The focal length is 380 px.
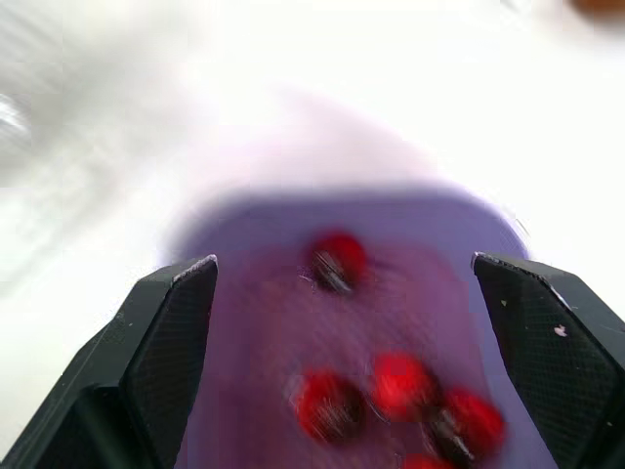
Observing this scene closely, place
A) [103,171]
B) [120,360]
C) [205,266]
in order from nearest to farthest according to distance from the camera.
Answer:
[120,360]
[205,266]
[103,171]

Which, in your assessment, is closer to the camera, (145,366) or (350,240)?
(145,366)

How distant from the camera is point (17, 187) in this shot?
0.244 meters

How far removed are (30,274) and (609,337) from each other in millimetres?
271

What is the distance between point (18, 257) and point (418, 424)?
0.802 ft

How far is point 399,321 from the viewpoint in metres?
0.199

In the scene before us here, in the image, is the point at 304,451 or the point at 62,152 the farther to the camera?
the point at 62,152

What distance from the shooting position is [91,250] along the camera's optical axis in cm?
23.2

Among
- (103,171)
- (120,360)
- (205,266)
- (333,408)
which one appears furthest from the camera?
(103,171)

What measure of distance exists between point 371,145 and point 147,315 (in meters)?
0.222

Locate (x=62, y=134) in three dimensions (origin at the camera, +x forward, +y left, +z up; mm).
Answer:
(259, 170, 68)

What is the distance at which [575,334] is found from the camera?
6.4 cm

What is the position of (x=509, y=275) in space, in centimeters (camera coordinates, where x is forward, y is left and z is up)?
(8.5, -4.4, -0.9)

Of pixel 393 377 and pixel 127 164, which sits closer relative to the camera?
pixel 393 377

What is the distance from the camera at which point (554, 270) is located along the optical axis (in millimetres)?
76

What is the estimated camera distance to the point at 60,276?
0.226 meters

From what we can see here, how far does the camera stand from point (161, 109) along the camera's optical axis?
0.270m

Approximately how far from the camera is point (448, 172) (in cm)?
25.3

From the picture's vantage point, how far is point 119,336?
0.204 ft

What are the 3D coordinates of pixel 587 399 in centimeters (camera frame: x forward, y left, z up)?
(6.1, -4.5, -2.7)

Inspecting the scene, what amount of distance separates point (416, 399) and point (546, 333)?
4.31 inches

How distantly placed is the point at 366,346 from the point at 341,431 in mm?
43

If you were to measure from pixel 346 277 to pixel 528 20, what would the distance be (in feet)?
0.934
